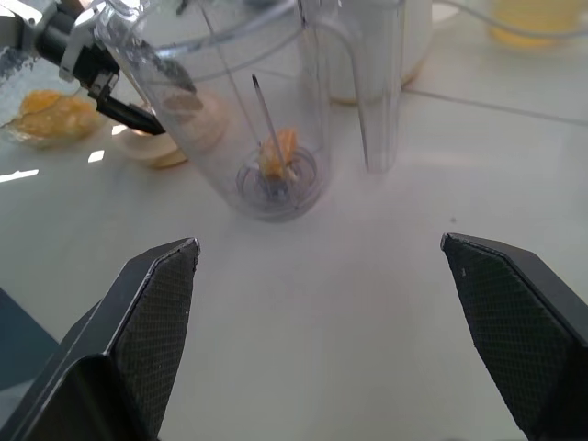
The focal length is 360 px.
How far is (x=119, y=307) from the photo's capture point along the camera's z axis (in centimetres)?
6.3

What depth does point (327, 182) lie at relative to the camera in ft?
1.071

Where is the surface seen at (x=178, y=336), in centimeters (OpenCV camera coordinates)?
(-2.5, 2.6, 8.1)

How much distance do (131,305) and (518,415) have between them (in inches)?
2.97

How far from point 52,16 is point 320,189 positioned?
28.2 cm

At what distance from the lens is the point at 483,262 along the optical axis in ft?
0.265

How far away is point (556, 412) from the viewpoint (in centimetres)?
6.0

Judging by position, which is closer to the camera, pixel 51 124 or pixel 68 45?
pixel 68 45

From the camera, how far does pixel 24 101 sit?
0.484 meters

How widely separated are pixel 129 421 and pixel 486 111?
369mm

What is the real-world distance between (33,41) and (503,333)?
1.363ft

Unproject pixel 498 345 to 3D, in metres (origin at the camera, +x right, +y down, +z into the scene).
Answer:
(0.044, 0.026, 0.075)

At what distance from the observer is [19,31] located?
0.325m

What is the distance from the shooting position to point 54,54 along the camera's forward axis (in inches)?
12.91

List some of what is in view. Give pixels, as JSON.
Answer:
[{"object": "orange segment", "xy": [277, 152]}]

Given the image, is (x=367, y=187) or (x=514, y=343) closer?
(x=514, y=343)

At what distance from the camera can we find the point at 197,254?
103 mm

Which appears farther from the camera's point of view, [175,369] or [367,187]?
[367,187]
